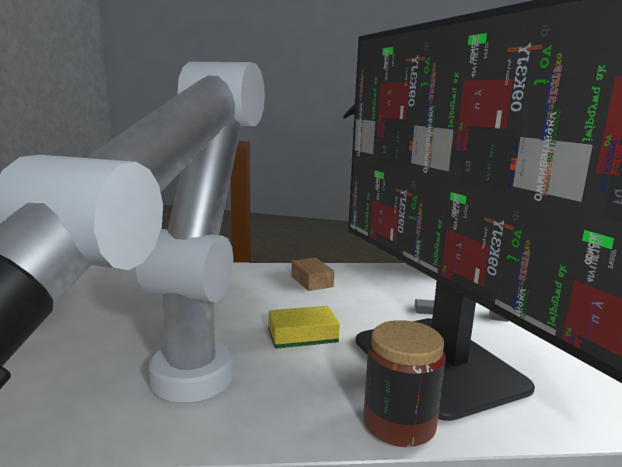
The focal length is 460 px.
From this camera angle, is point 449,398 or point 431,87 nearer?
point 449,398

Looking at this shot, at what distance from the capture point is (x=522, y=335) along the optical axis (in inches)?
29.90

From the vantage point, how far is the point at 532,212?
0.493 m

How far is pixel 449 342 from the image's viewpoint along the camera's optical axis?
650 mm

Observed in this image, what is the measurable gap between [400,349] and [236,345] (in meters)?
0.309

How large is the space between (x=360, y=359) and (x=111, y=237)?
44.9 centimetres

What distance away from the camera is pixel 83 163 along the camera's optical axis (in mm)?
331

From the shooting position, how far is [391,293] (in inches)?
35.77

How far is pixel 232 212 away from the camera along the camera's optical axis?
112.02 inches

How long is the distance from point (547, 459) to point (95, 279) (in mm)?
830

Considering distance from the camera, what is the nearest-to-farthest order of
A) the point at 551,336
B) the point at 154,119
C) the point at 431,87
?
the point at 154,119, the point at 551,336, the point at 431,87

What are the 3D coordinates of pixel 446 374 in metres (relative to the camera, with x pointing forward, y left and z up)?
(0.628, -0.184, -0.192)

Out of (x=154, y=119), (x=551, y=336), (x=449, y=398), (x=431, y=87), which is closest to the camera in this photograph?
(x=154, y=119)

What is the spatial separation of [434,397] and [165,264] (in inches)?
13.08

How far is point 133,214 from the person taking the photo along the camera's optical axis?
34.6 cm

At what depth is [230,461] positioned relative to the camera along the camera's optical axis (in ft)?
1.577

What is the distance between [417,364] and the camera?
476mm

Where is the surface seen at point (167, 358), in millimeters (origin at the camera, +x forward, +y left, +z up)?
(590, 183, -159)

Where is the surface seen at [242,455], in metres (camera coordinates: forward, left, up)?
(0.490, 0.072, -0.235)

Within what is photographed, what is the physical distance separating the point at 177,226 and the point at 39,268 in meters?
0.257

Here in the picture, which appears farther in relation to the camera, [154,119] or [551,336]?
[551,336]

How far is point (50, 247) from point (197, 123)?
0.222 metres

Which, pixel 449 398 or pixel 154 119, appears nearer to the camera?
pixel 154 119
